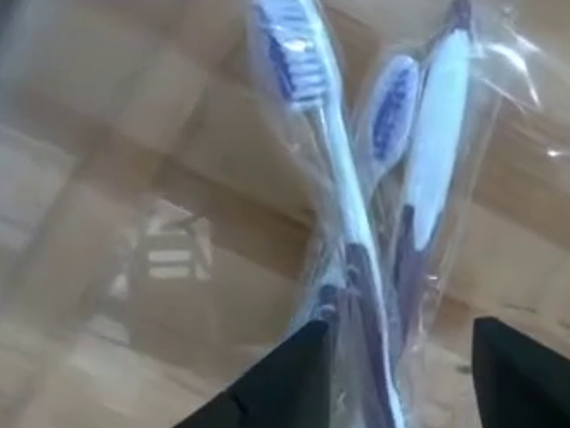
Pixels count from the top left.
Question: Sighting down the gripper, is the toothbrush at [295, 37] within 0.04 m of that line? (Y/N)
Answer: N

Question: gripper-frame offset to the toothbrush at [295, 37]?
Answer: left 0.027 m / up 0.055 m / forward 0.055 m

